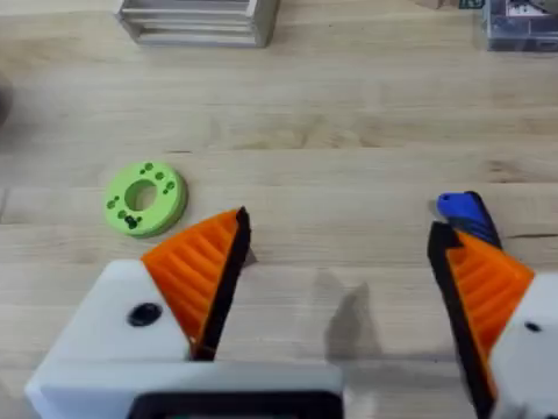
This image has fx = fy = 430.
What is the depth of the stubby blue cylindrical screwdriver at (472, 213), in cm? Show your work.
Actual span ≈ 5.8 cm
Edge pixels: (437, 197), (493, 222)
Span in pixels = √((493 − 437)² + (222 − 197)²) = 61 px
Depth = focal length × actual span ÷ span in pixels = 430 × 5.8 ÷ 61 = 40.9 cm
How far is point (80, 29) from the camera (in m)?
0.596
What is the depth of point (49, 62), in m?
0.580
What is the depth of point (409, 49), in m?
0.523
